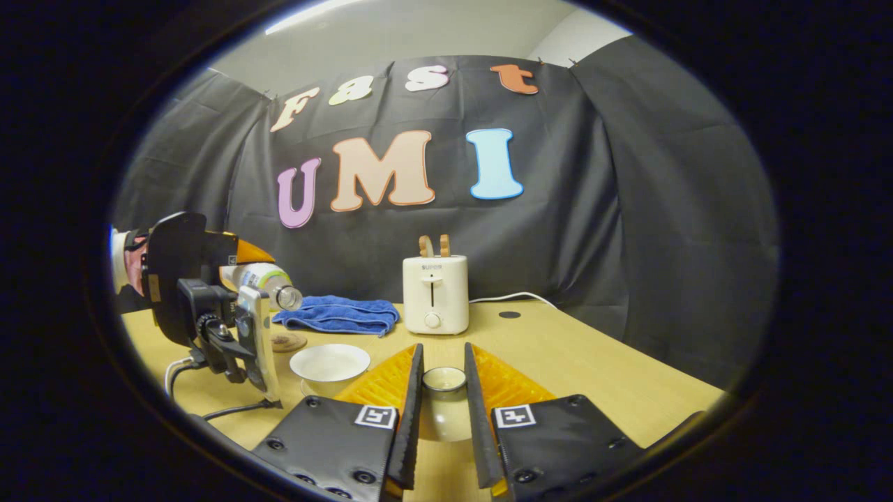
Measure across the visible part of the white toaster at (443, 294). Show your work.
Real size: about 12.6 cm
Edge pixels: (403, 295), (468, 294)
Apparent size = sqrt((468 - 403)^2 + (295 - 294)^2) = 65 px
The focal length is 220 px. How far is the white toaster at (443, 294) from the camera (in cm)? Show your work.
Depth = focal length * real size / apparent size = 220 * 12.6 / 65 = 42.6 cm
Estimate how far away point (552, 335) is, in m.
0.38
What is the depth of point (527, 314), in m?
0.54
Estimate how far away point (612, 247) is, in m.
0.58
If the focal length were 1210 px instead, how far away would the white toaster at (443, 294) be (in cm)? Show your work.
Depth = focal length * real size / apparent size = 1210 * 12.6 / 65 = 234.6 cm
